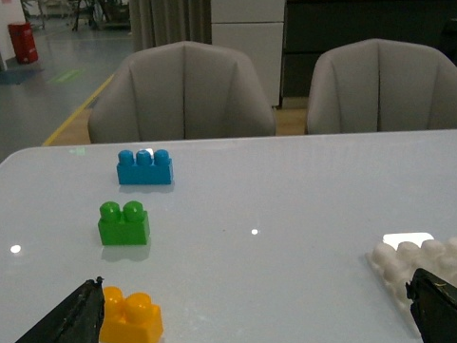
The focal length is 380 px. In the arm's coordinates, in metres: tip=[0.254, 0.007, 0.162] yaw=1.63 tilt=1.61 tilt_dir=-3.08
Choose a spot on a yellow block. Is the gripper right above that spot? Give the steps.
Yellow block: pixel (131, 319)
Where the gripper would land: below the picture
Offset right in the picture: about -0.081 m
Offset up in the picture: about 0.187 m
Picture right, in the arm's axes = (cos(yaw), sin(yaw)) = (cos(1.63), sin(1.63)) = (-0.059, 0.998)
Picture up, in the arm's axes = (-sin(yaw), cos(yaw)) = (-0.998, -0.059)
Move = offset right * picture right + offset up * picture up = -0.081 * (-0.059, 0.998) + 0.187 * (-0.998, -0.059) = (-0.182, -0.092) m
New position = tip + move = (0.254, 0.007) + (-0.182, -0.092) = (0.072, -0.085) m
Distance to move = sqrt((-0.182)^2 + (-0.092)^2) = 0.204 m
Lined up (within 0.02 m)? 0.204 >= 0.02, so no
